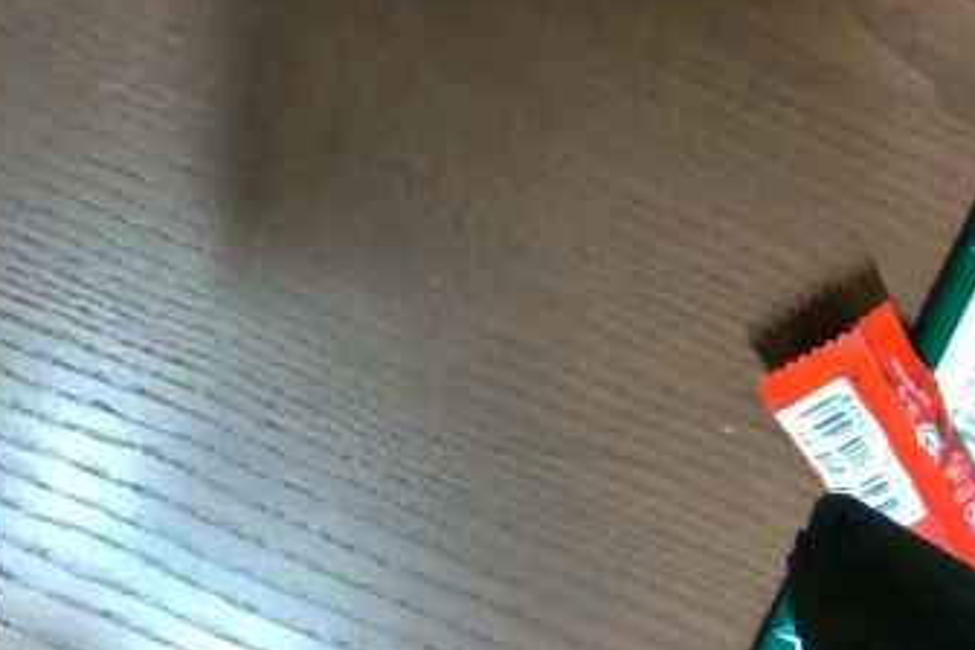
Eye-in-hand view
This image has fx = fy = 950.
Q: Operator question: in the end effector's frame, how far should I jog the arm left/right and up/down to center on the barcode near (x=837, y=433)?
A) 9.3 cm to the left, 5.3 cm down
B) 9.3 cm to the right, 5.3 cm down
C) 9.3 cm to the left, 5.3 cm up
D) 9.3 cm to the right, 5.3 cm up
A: B
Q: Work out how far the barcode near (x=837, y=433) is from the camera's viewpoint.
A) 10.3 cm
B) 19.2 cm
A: B
